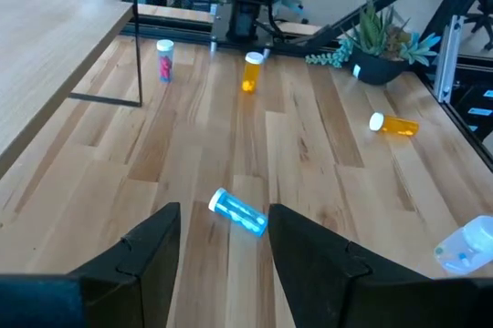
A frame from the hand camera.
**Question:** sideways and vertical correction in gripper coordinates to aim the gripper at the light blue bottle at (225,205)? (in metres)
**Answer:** Right by 0.014 metres; down by 0.092 metres.

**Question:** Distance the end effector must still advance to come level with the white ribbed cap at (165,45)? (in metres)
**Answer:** Roughly 0.411 metres.

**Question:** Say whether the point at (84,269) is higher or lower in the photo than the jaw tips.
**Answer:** Lower.

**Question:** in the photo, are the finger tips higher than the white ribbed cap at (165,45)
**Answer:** No.

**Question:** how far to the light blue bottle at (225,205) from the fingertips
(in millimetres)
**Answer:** Roughly 208 millimetres.

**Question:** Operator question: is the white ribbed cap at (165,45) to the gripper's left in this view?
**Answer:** Yes.

